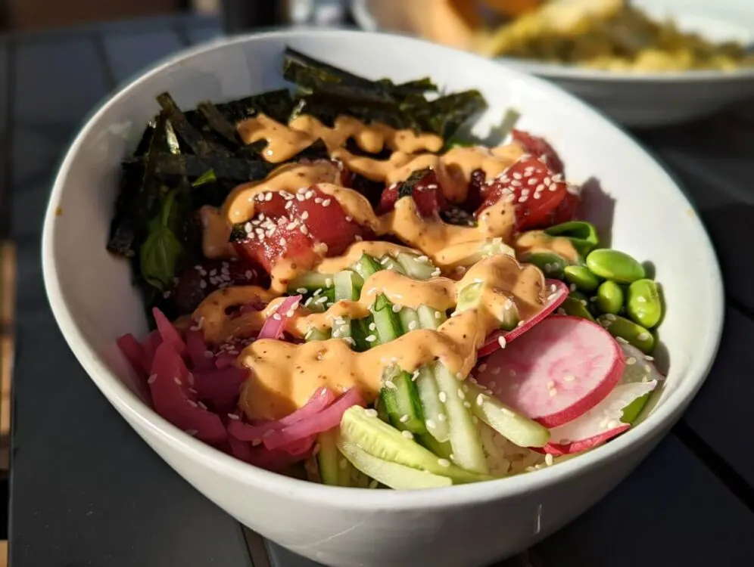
> The edamame bean near column 615, row 265 is how far from the camera in mm? Answer in a sentence.
The edamame bean near column 615, row 265 has a depth from the camera of 333 millimeters.
> Report the depth value at the bowl rim near column 328, row 492. I need it in mm. Answer in a sentence.
From the viewpoint of this photo, the bowl rim near column 328, row 492 is 242 millimeters away.
> How far does the green cucumber slice near column 397, row 445 lie from the point of view of this shot in mm? Answer in a sentence.
The distance from the camera to the green cucumber slice near column 397, row 445 comes out to 271 millimeters.
> The edamame bean near column 615, row 265 to the bowl rim near column 328, row 492, how far in mm? Answer in a sentence.
The vector from the edamame bean near column 615, row 265 to the bowl rim near column 328, row 492 has a length of 132 millimeters.
> State how much farther from the camera the point at column 627, row 112 is than the radish slice near column 555, row 370. I need it in mm. Answer in a sentence.
In this image, the point at column 627, row 112 is behind the radish slice near column 555, row 370 by roughly 150 millimeters.
> Camera-to-point at column 398, row 165 range in mm? Answer in a sentence.
The picture puts the point at column 398, row 165 at a depth of 365 millimeters.
